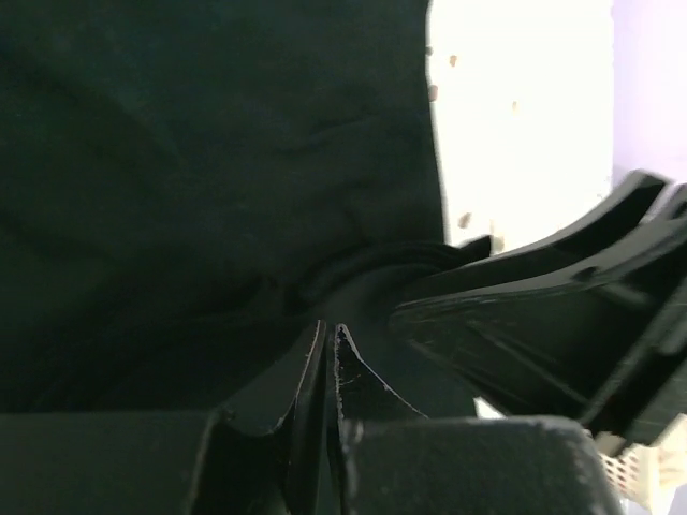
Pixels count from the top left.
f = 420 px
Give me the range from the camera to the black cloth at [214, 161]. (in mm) In camera coordinates, the black cloth at [214, 161] has a depth of 149 millimetres.
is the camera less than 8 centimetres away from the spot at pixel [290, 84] No
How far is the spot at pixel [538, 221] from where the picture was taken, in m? From the viewpoint of this photo, the spot at pixel [538, 221] is 0.373 metres away.
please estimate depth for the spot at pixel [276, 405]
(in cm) From where the picture was taken, the spot at pixel [276, 405] is about 7.7 centimetres away.
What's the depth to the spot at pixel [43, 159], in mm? Seen from the camera, the spot at pixel [43, 159] lies at a depth of 113 millimetres.
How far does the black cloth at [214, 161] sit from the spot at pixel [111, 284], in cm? The estimated distance from the black cloth at [214, 161] to the spot at pixel [111, 284] is 5.4 centimetres.
